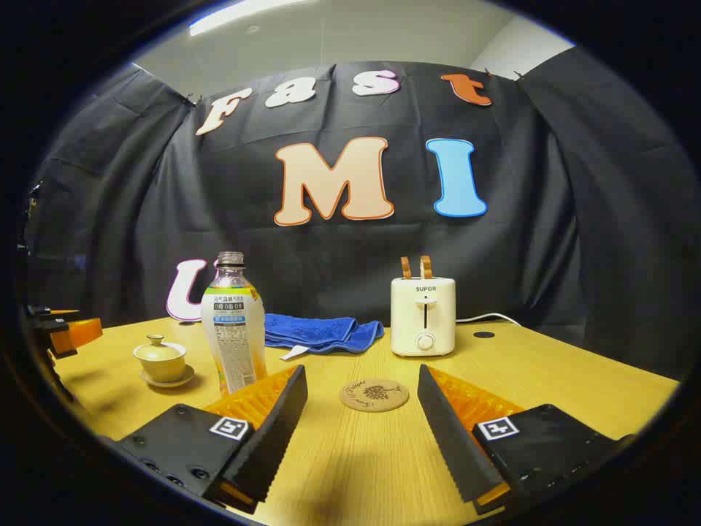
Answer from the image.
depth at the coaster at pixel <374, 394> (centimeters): 28.9
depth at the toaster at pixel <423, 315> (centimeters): 41.7
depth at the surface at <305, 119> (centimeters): 81.9
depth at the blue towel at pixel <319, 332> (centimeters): 57.2
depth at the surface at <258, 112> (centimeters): 83.4
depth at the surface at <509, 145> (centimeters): 63.4
